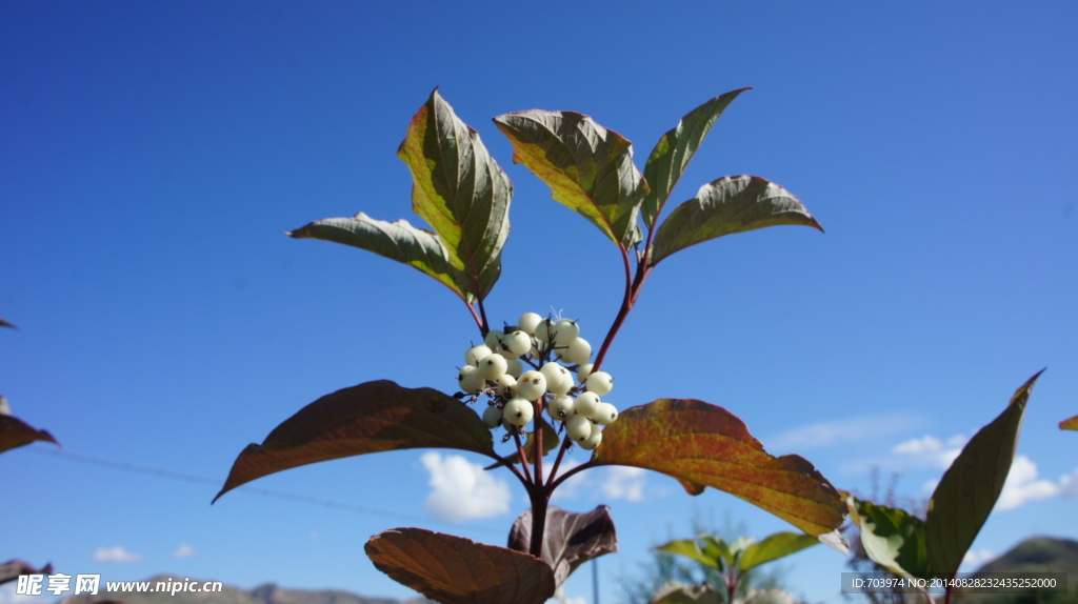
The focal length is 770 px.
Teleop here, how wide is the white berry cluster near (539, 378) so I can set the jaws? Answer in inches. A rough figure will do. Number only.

2

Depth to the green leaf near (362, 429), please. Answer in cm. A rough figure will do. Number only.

21

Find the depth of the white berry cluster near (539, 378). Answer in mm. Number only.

216

